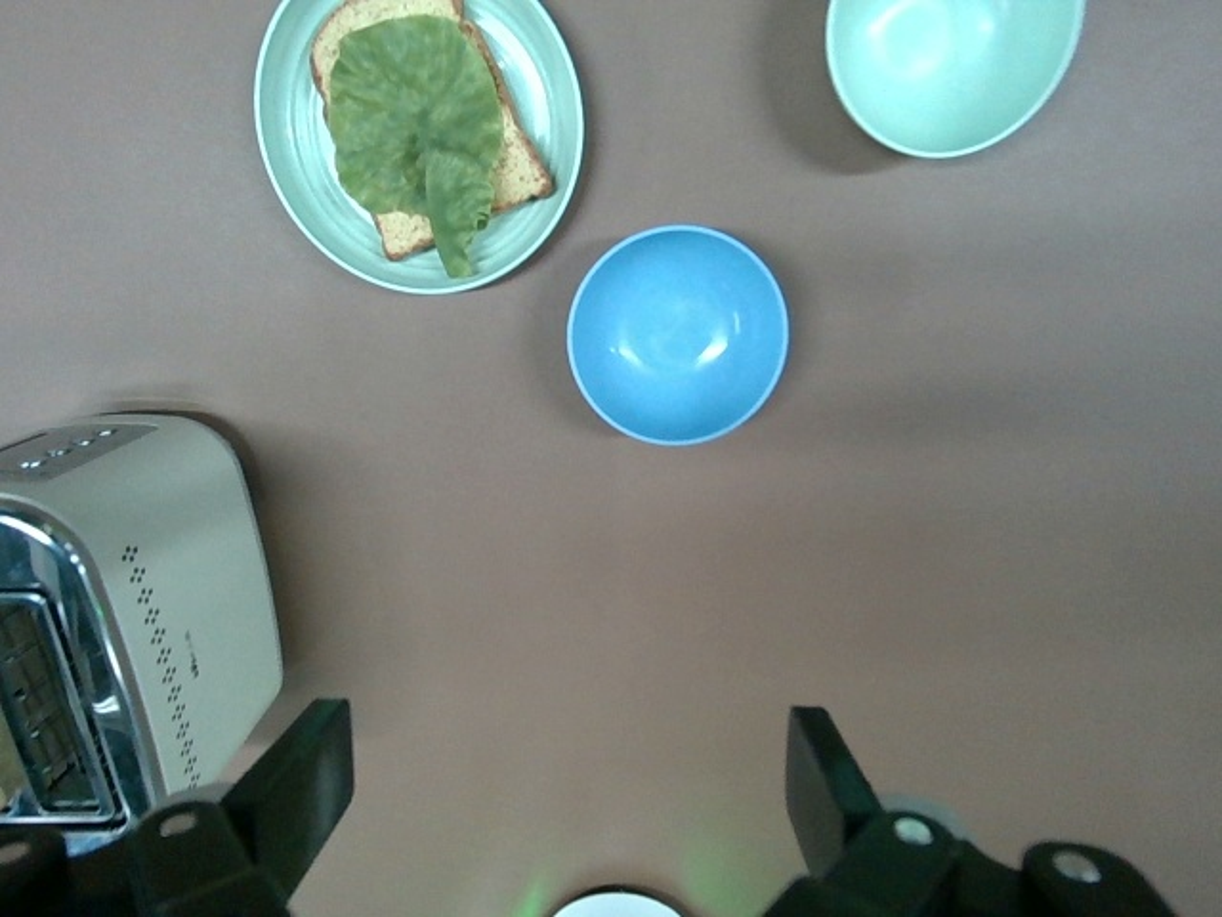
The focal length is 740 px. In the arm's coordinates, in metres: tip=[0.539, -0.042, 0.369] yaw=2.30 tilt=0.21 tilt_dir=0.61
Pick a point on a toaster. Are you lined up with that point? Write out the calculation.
Toaster: at (142, 669)
Where the gripper would land: (612, 418)
Offset right in the image ≈ -0.263 m
Offset up in the image ≈ -0.117 m
Image right, in the arm's axes = (cos(yaw), sin(yaw)) = (cos(2.30), sin(2.30)) = (-0.666, 0.746)
Image up, in the arm's axes = (-sin(yaw), cos(yaw)) = (-0.746, -0.666)
Move = offset right × image right + offset up × image up = -0.263 × (-0.666, 0.746) + (-0.117) × (-0.746, -0.666) = (0.262, -0.118) m
Goal = tip + move = (0.539, -0.042) + (0.262, -0.118) = (0.801, -0.160) m
Length of the move = √(0.262² + (-0.118)²) = 0.287 m
Lined up (within 0.02 m)? 0.287 ≥ 0.02, so no
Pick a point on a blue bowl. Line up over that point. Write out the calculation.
Blue bowl: at (676, 319)
Where the gripper would land: (612, 418)
Offset right in the image ≈ 0.043 m
Offset up in the image ≈ 0.057 m
Image right, in the arm's axes = (cos(yaw), sin(yaw)) = (cos(2.30), sin(2.30)) = (-0.666, 0.746)
Image up, in the arm's axes = (-sin(yaw), cos(yaw)) = (-0.746, -0.666)
Move = offset right × image right + offset up × image up = 0.043 × (-0.666, 0.746) + 0.057 × (-0.746, -0.666) = (-0.071, -0.006) m
Goal = tip + move = (0.539, -0.042) + (-0.071, -0.006) = (0.468, -0.048) m
Length of the move = √((-0.071)² + (-0.006)²) = 0.071 m
Already lined up (within 0.02 m)? 0.071 ≥ 0.02, so no
